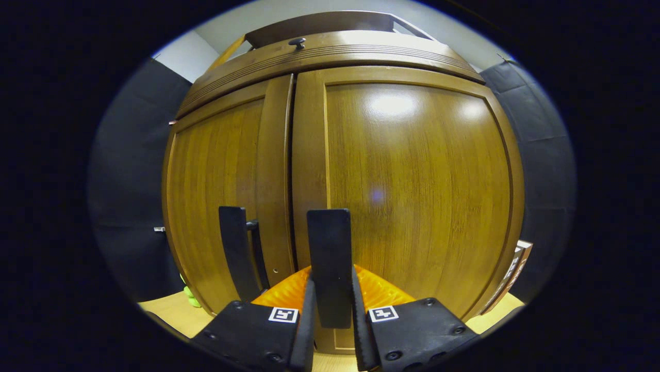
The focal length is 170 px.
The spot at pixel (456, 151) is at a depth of 12.7 cm.
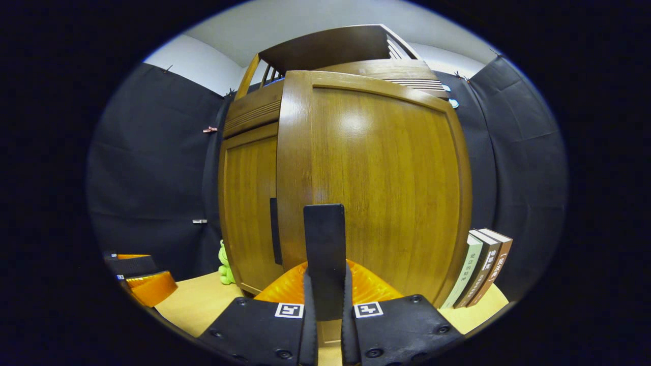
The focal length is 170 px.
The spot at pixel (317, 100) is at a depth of 16.7 cm.
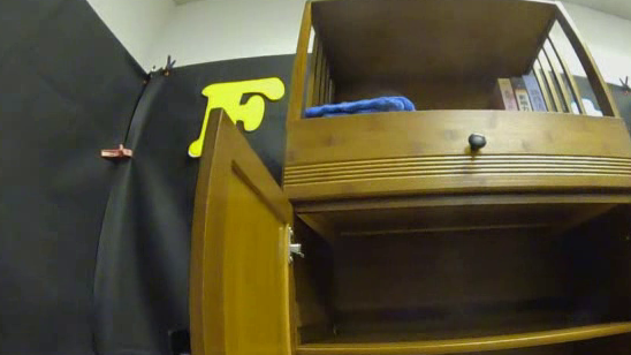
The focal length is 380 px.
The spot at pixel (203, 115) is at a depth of 116.7 cm.
